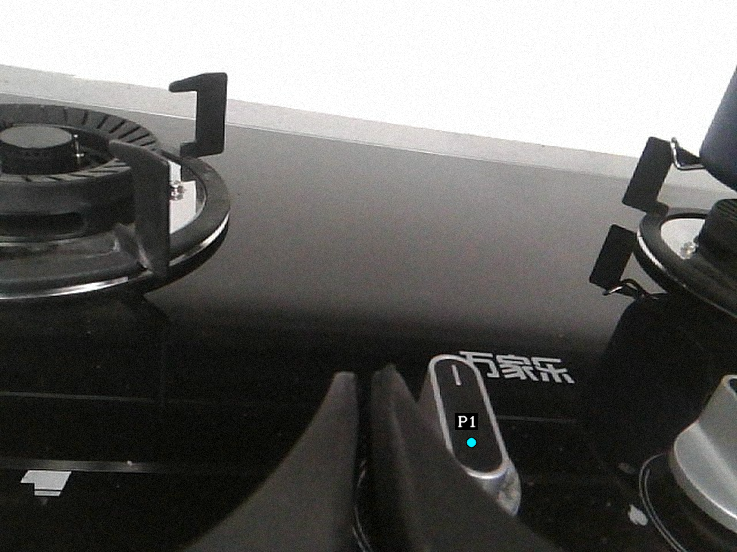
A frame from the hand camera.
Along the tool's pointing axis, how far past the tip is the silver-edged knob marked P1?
Still 24 millimetres.

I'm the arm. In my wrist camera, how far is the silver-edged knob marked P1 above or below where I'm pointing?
Approximately 26 millimetres down.

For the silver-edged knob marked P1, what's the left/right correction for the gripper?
Best guess: 27 millimetres right.

